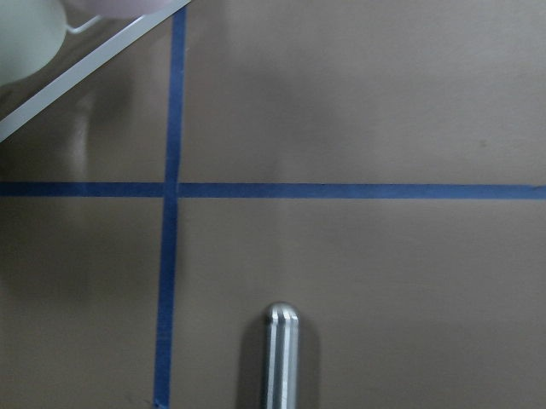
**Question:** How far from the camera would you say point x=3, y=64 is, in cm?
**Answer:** 17.8 cm.

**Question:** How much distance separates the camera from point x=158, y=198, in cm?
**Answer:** Roughly 25.7 cm.

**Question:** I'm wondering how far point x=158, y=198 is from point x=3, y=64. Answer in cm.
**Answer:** It's about 10.9 cm.

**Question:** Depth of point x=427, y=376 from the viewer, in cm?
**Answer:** It's roughly 23.5 cm from the lens.

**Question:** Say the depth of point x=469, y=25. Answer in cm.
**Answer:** That's 27.4 cm.

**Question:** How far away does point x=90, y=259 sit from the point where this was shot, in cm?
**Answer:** Roughly 25.1 cm from the viewpoint.

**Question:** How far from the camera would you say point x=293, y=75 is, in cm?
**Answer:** That's 27.0 cm.

